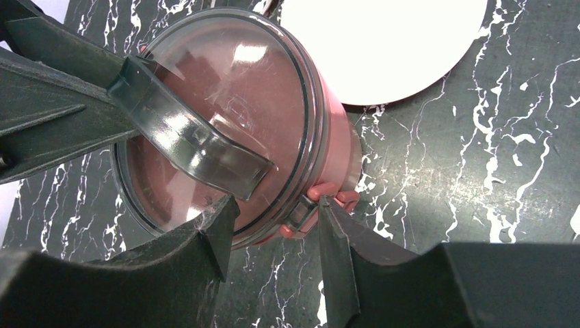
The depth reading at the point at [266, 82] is 6.3 inches.
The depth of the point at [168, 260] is 2.7 inches.
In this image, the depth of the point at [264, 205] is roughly 5.9 inches.
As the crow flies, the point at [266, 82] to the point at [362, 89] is 6.9 inches.
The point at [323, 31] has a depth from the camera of 12.9 inches.
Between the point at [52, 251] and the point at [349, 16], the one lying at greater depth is the point at [52, 251].
